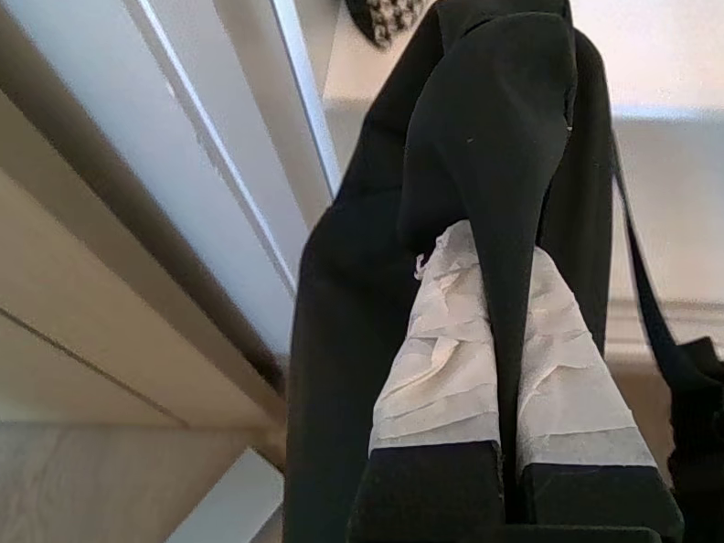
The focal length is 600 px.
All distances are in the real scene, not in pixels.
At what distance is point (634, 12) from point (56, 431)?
1069 mm

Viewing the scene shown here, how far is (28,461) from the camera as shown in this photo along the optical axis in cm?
103.4

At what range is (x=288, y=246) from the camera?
710 mm

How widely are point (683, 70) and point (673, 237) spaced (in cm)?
47.9

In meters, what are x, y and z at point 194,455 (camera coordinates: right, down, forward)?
(-0.267, 0.298, 0.998)

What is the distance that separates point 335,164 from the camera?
71.6cm

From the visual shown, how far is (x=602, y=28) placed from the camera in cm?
63.4

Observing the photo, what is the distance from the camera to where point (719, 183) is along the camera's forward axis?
1032 millimetres

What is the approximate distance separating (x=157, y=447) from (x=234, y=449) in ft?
0.418

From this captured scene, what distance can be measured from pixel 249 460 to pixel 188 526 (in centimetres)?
12.0

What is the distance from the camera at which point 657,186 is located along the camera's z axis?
1047 mm

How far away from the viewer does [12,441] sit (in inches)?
41.44

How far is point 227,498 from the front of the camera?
0.911 m

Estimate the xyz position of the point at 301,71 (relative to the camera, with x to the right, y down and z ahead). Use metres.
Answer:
(-0.060, -0.203, 0.616)

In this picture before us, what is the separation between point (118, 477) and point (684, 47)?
1011 mm

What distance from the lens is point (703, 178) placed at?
1041mm

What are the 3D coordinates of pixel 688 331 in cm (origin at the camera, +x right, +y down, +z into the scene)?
(52.6, 9.7, 90.3)
